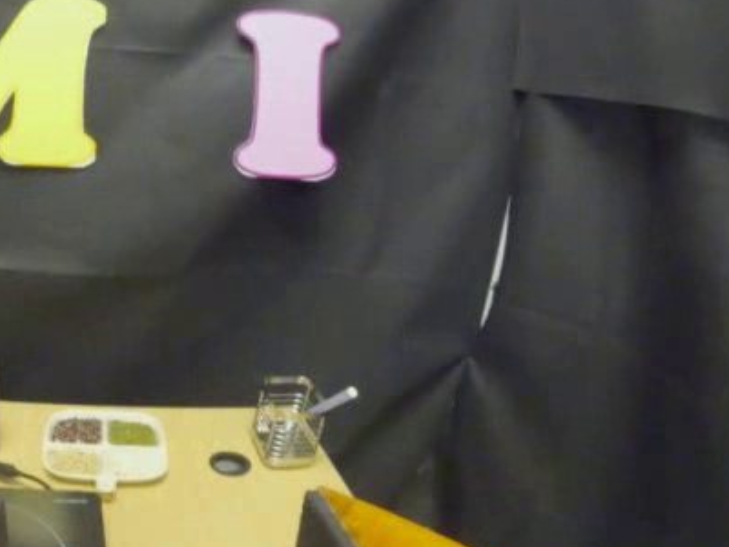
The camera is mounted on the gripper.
**Work out which of point x=252, y=267 and point x=64, y=177 is closer to the camera.**
point x=64, y=177

**Where along the depth axis is point x=347, y=194, counting from the camera, in inches?**
37 inches

**Is point x=128, y=456 more in the foreground than point x=622, y=436? Reply YES or NO.**
YES

**Camera distance of point x=179, y=108, in inches?**
32 inches

**what depth is point x=123, y=62 at
Report lengths in inches.**
30 inches

**Point x=64, y=177 and point x=123, y=62: distance, in inches?**
8 inches

